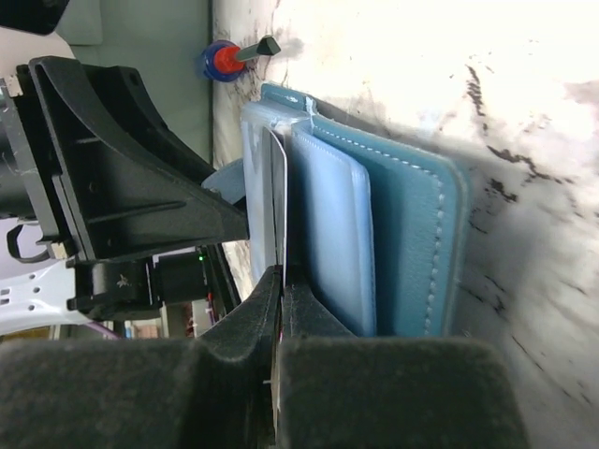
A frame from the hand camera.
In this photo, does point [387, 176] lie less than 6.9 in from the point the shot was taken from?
yes
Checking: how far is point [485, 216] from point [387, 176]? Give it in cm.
about 2 cm
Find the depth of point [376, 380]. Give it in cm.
about 3 cm
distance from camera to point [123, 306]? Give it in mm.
about 396 mm
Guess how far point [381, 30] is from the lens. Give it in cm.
about 10 cm
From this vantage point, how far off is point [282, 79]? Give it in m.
about 0.17 m
